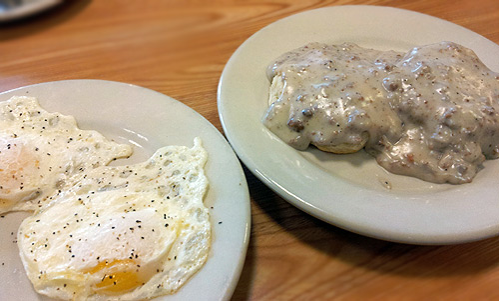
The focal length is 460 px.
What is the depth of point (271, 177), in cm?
29.0
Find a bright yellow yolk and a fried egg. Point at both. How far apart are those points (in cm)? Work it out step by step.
Bright yellow yolk: at (117, 276), depth ≈ 25.5 cm
Fried egg: at (122, 230), depth ≈ 26.8 cm
Difference in the image plane ≈ 2.3 cm
Depth difference = 26.8 - 25.5 = 1.3 cm
Distance = √(difference in the image plane² + depth difference²) = √(2.3² + 1.3²) = 2.6 cm
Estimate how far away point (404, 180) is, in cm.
31.6
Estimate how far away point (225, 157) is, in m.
0.308
